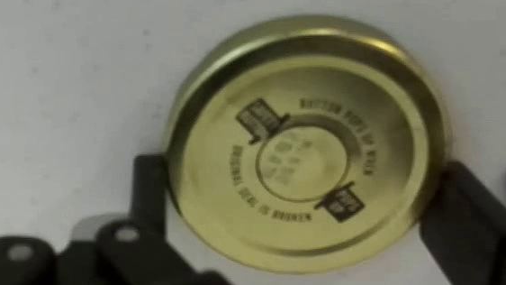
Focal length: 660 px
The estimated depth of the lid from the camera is 0.153 meters.
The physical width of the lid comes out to 0.064 meters.
